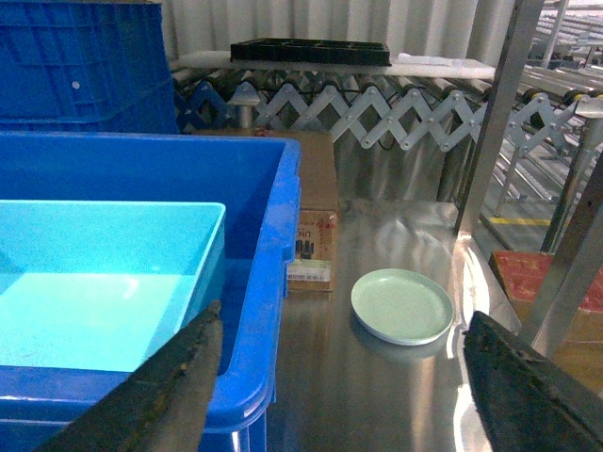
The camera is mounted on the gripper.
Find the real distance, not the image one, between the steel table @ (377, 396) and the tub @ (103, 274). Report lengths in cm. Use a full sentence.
Going straight from the steel table @ (377, 396) to the tub @ (103, 274) covers 42.7 centimetres.
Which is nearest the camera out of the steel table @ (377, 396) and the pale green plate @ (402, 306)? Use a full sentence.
Comparing how far the steel table @ (377, 396) and the pale green plate @ (402, 306) are from the camera, the nearer is the steel table.
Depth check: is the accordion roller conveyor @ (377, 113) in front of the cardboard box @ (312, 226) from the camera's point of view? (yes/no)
no
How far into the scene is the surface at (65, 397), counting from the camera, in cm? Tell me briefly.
The surface at (65, 397) sits 15.0 centimetres from the camera.
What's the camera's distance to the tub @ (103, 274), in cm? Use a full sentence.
The range from the camera to the tub @ (103, 274) is 49.7 centimetres.
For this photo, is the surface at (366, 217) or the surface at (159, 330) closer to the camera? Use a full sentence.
Of the surface at (366, 217) and the surface at (159, 330), the camera is closer to the surface at (159, 330).
